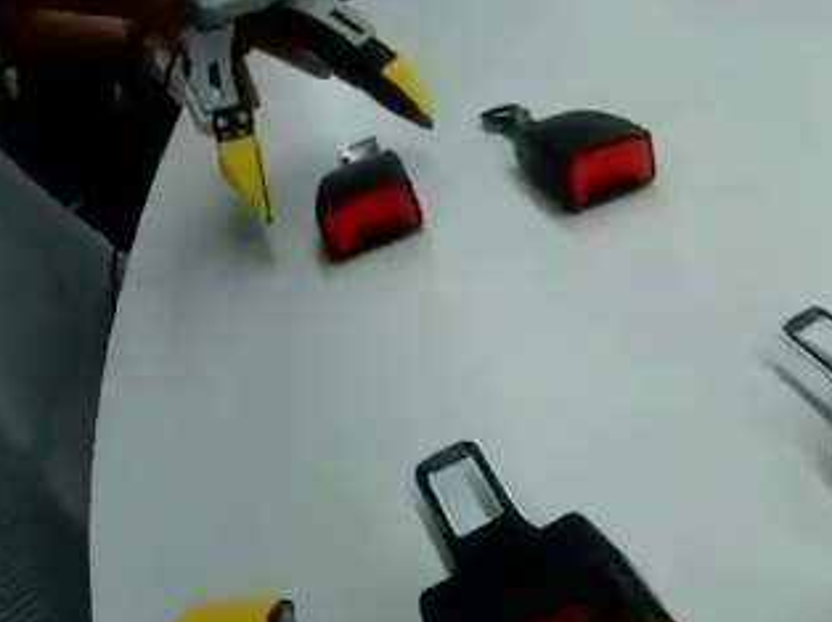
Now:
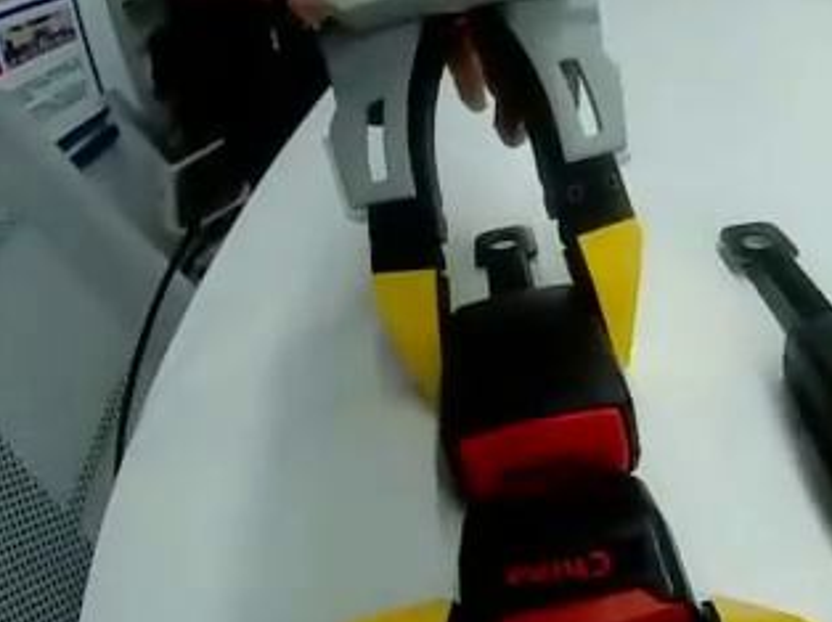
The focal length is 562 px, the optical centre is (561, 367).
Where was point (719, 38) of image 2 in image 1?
[492, 10]
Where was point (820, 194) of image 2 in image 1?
[551, 86]
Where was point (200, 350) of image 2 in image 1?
[149, 272]
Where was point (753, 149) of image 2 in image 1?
[508, 73]
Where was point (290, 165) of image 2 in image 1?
[172, 169]
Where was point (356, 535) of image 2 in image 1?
[285, 292]
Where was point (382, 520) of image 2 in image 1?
[300, 280]
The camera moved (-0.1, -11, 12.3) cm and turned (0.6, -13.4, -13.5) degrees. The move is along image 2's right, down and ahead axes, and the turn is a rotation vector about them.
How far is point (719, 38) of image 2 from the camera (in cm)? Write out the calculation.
Match in image 1: (492, 10)
Lens distortion: too large to triangulate
Estimated depth ~ 53.8 cm
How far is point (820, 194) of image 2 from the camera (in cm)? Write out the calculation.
Match in image 1: (551, 86)
Lens distortion: too large to triangulate
Estimated depth ~ 26.7 cm
